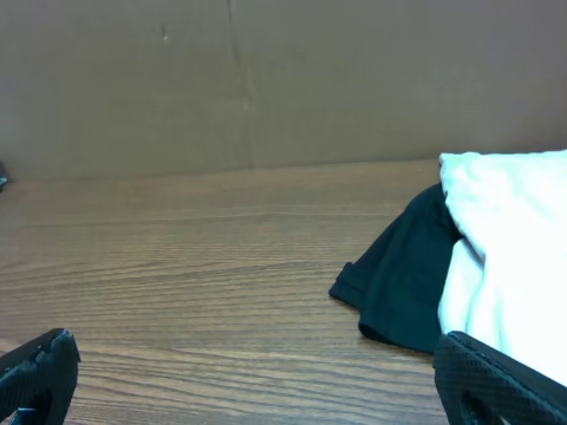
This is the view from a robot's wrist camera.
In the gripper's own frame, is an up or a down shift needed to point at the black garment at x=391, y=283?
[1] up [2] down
[2] down

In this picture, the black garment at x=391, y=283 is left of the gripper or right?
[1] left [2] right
[2] right

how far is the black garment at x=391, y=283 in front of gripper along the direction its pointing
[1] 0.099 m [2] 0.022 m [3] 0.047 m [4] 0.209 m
[4] 0.209 m

